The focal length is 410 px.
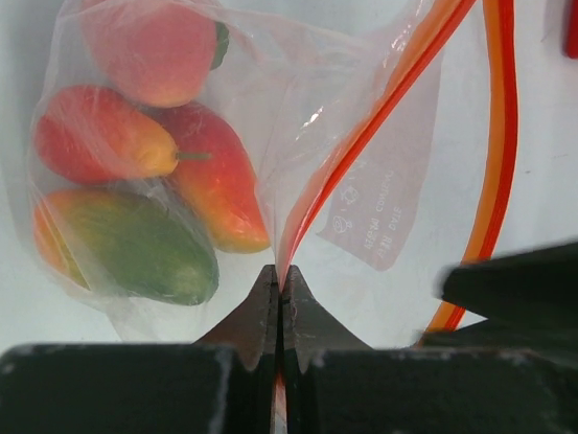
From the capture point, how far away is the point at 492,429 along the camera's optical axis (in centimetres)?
3.0

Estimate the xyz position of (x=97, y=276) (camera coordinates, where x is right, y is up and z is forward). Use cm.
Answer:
(-12.0, -3.7, 25.1)

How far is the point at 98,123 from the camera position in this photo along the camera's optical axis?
0.237m

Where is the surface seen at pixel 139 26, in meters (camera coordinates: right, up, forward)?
(-0.091, 0.116, 0.244)

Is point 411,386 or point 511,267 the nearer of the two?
point 411,386

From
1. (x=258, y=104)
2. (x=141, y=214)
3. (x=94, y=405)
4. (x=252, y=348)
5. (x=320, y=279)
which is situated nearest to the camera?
(x=94, y=405)

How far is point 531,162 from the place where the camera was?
1.449 feet

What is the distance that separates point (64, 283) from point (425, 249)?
31.5 cm

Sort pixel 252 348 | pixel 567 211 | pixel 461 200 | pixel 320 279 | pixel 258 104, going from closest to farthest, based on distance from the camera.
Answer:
1. pixel 252 348
2. pixel 258 104
3. pixel 320 279
4. pixel 461 200
5. pixel 567 211

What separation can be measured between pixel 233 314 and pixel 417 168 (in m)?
0.318

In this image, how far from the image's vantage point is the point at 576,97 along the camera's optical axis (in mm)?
452

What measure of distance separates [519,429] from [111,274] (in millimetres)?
255

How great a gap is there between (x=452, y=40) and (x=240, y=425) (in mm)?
400

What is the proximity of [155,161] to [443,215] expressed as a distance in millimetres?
283

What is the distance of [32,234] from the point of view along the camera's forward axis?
0.258 m

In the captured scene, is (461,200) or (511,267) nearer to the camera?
(511,267)

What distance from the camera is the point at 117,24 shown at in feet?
0.799

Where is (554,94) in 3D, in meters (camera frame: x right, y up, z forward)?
(0.284, 0.131, 0.435)

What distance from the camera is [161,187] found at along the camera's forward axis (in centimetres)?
25.2

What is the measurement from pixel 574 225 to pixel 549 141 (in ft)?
0.401

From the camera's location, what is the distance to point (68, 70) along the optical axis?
0.243 meters

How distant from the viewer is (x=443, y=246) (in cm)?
41.0

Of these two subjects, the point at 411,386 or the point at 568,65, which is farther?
the point at 568,65
